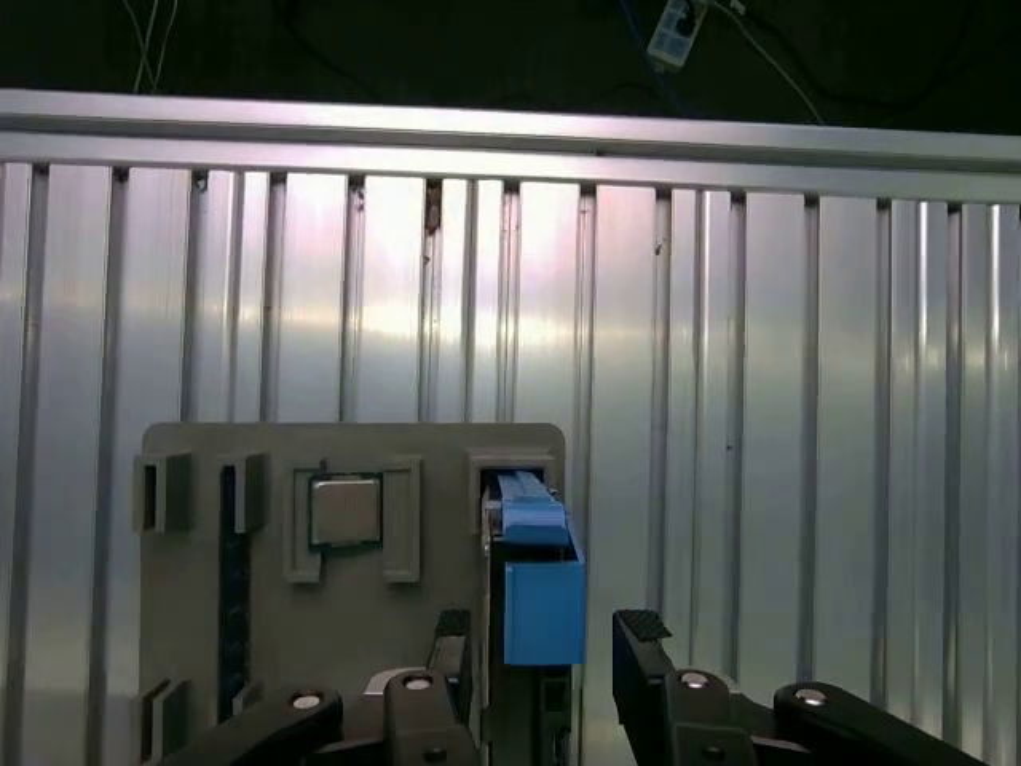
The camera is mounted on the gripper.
1. Quick check: the small square silver chip wider than 3 inches? Answer yes or no.
No
2. How far is the small square silver chip from me, looking through this camera?
11.9 inches
3. What distance is there between the small square silver chip at pixel (342, 513) and the holder at pixel (193, 463)?
3.1 inches
